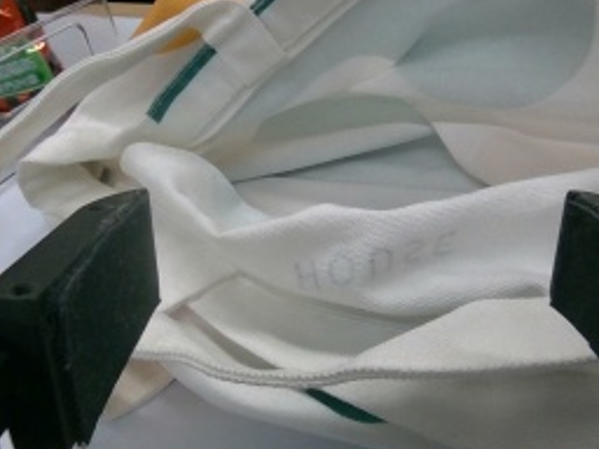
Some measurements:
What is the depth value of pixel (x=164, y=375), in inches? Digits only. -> 7.8
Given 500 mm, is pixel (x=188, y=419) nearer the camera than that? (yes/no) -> yes
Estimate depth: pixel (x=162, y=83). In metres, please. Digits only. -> 0.229
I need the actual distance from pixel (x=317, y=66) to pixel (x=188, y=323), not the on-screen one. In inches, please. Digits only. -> 5.1
